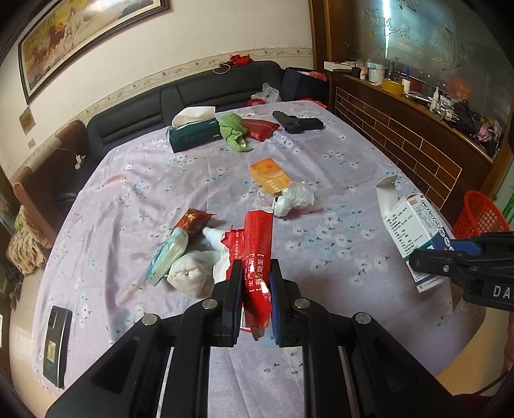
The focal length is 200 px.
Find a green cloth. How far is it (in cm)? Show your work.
Position in the image: (233, 129)
Edge pixels: (221, 136), (247, 129)
Apparent size = sqrt((247 - 221)^2 + (136 - 129)^2) = 27 px
Actual size: about 6.9 cm
Depth = focal length * actual size / apparent size = 200 * 6.9 / 27 = 51.1 cm
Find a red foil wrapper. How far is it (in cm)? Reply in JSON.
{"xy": [192, 219], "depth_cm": 28.1}
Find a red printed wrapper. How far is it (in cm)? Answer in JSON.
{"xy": [257, 238], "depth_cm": 11.4}
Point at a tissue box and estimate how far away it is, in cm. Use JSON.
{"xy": [192, 131], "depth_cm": 47.4}
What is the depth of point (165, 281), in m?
0.247
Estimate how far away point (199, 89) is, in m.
1.231
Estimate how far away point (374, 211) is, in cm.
29.0
